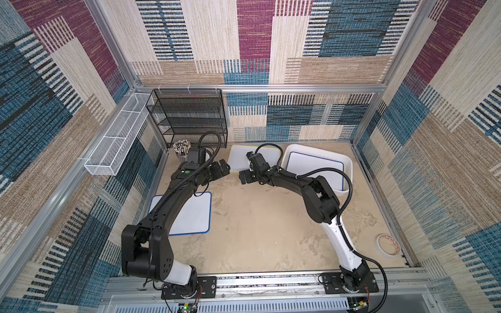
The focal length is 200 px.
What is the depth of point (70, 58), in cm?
62.2
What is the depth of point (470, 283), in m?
0.62
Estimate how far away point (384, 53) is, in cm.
86.8
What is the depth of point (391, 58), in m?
0.88
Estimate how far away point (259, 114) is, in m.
1.12
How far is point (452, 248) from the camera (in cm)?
66.9
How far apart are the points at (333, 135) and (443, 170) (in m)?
0.62
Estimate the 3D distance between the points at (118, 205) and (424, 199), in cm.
124.1
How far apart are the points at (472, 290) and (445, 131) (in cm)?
50.9
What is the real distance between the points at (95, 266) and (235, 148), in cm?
81.9
